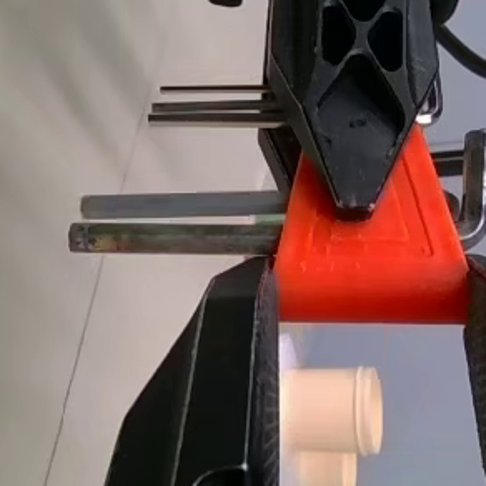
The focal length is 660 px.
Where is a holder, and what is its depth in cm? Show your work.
Pixel: (368, 255)
Edge pixels: (285, 224), (455, 224)
Size in the image = 455 - 285 = 170 px
Physical size ≈ 2.5 cm
Depth = focal length · physical size / size in the image = 660 · 2.5 / 170 = 9.7 cm
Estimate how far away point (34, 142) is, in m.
0.223
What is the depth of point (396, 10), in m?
0.103
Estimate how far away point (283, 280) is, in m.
0.093
